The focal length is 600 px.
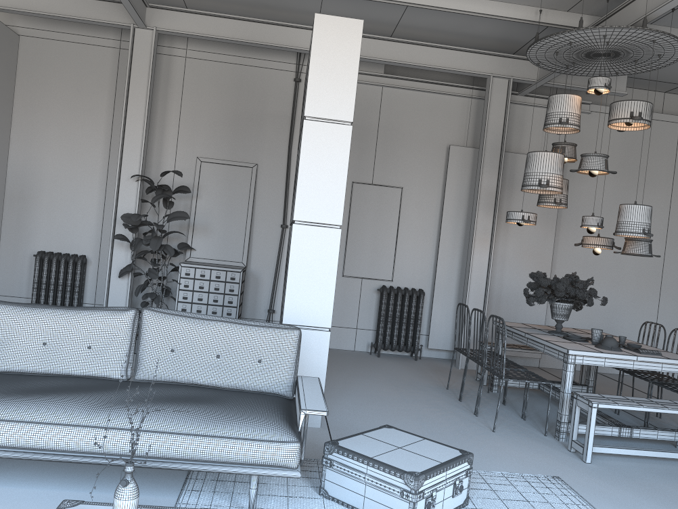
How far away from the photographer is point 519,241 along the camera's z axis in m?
8.46

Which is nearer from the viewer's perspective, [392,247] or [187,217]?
[187,217]

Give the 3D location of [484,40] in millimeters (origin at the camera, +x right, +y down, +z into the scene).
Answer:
(1909, -2804, 7861)

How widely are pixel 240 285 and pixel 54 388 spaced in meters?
4.32

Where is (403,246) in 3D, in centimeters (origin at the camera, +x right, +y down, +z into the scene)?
(91, -12, 847)

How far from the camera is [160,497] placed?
3.26 metres

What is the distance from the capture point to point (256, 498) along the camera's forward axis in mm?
3367

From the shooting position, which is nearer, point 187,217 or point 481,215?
point 187,217

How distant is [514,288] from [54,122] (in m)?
6.66

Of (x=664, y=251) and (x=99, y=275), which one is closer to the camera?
(x=99, y=275)

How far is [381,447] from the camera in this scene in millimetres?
3522

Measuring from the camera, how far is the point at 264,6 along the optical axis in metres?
7.50

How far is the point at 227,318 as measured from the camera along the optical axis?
12.5 ft

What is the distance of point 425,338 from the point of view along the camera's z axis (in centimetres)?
855

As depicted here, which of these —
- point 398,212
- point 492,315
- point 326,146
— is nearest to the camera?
point 326,146

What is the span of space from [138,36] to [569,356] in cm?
615

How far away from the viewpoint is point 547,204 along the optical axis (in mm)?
6443

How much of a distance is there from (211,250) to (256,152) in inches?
58.3

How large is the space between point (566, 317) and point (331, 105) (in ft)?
10.8

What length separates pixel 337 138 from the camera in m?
4.73

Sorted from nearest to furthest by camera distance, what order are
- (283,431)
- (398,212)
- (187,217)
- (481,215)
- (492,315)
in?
1. (283,431)
2. (492,315)
3. (187,217)
4. (481,215)
5. (398,212)

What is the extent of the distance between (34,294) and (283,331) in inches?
208

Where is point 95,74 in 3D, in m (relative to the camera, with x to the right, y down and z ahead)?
(-3.26, -2.41, 8.02)
